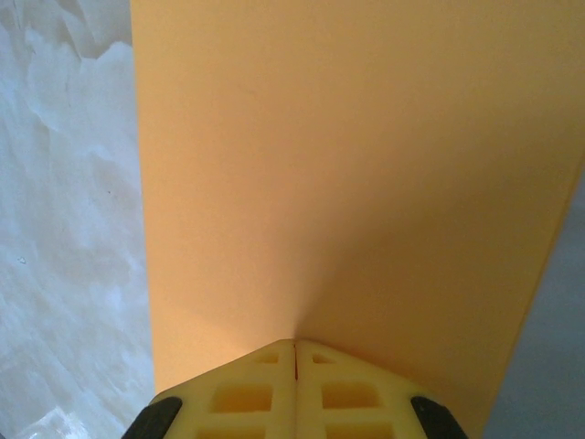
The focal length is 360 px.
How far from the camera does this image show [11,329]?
19.9cm

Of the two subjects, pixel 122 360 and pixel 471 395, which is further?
pixel 122 360

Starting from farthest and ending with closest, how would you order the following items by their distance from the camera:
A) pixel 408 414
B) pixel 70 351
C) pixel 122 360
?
1. pixel 70 351
2. pixel 122 360
3. pixel 408 414

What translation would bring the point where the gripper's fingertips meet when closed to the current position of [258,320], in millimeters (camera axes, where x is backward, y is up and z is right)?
(-4, 9, -10)

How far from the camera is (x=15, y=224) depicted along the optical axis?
161 millimetres

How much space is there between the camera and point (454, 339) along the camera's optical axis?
0.233 feet

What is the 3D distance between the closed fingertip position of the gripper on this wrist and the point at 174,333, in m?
0.05

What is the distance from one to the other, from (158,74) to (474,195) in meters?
0.08

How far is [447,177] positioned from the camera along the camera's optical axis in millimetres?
64

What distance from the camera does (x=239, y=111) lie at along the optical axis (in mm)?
82

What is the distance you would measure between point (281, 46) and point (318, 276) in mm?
50

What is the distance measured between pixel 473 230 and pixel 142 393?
138mm

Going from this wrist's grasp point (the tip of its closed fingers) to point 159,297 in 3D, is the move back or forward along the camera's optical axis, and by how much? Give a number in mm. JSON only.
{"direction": "forward", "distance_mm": 25}

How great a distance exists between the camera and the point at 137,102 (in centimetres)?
9.9

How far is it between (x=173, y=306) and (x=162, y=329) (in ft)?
0.04

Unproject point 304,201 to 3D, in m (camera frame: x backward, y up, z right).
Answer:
(-0.080, 0.005, 0.003)

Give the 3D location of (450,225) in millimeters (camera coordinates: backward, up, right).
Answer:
(-66, 0, 29)

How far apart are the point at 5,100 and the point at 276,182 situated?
12.4 cm

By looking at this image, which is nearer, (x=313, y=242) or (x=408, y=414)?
(x=408, y=414)

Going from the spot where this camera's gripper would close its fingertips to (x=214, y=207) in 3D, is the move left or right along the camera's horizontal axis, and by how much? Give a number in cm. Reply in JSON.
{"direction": "left", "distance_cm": 2.1}

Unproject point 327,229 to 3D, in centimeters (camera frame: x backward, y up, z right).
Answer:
(-7.9, -0.1, 0.8)

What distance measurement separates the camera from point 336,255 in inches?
3.13

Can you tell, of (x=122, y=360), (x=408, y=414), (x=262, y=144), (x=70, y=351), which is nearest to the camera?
(x=408, y=414)

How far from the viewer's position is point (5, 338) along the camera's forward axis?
0.21 m

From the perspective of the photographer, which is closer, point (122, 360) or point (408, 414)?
point (408, 414)

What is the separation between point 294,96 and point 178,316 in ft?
0.26

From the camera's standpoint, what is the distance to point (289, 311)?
91mm
